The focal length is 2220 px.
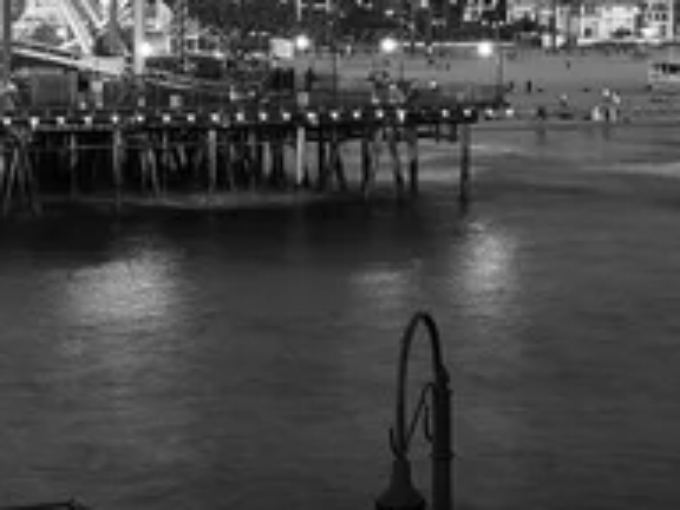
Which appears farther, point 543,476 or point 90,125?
point 90,125

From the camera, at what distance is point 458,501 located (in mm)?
29105

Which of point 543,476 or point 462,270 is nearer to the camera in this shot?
point 543,476

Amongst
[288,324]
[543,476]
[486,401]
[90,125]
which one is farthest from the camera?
[90,125]

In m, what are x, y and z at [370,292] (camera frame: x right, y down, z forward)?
(0.70, 0.86, 51.47)

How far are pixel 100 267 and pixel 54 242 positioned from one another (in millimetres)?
6158

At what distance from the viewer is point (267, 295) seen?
51.0 meters

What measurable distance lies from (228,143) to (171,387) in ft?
135

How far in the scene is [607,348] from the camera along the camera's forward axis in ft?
140

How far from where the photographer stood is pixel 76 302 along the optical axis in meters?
49.5

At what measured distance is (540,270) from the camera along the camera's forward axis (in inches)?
2209

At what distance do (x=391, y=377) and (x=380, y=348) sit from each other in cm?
403

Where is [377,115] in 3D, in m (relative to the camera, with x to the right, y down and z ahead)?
(1.34, -5.03, 79.98)

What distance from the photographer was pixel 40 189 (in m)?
79.6

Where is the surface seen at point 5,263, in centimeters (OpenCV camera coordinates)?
(-839, 22, 5697)

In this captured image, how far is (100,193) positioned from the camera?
3120 inches

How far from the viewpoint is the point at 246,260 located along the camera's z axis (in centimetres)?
5810

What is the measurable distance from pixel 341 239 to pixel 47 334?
65.5ft

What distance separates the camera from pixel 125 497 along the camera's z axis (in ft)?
96.9

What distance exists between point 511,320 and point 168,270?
11821 millimetres

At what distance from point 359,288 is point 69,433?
18703 millimetres

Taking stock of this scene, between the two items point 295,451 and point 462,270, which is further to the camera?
point 462,270

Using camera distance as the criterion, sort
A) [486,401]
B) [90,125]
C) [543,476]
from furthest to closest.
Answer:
1. [90,125]
2. [486,401]
3. [543,476]
